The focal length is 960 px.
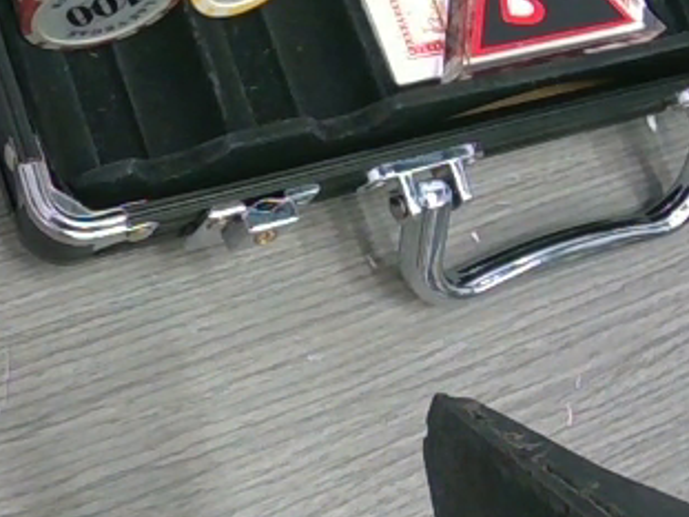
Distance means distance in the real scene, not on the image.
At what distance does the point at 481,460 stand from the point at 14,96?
12.6cm

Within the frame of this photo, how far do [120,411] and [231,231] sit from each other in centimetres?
5.1

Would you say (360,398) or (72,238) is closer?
(72,238)

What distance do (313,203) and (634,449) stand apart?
0.123 m

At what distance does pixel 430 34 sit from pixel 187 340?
10.2cm

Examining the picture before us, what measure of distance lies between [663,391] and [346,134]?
5.27 inches

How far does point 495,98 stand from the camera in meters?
0.254

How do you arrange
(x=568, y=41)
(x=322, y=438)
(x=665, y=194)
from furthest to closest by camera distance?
1. (x=665, y=194)
2. (x=568, y=41)
3. (x=322, y=438)

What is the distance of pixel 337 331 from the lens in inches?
10.03

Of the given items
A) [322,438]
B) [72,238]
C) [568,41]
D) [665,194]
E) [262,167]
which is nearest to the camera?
[72,238]

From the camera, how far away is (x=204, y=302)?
0.786 ft

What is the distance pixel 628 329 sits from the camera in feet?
0.976

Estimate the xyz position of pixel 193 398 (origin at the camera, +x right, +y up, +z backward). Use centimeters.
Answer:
(-3.7, -3.4, -23.2)

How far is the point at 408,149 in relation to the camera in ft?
0.773

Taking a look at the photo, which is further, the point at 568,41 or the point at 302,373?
the point at 568,41

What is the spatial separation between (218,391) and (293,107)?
0.253 ft

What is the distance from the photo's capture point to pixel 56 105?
22.1 cm

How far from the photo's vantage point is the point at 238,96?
9.67 inches

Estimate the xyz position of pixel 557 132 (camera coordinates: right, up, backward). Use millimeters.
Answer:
(54, 33, -269)

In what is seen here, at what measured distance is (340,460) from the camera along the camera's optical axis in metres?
0.245

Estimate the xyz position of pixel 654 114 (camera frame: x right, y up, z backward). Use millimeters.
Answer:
(85, 40, -293)

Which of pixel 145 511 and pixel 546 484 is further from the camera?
pixel 145 511

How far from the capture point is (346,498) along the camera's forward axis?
243 mm
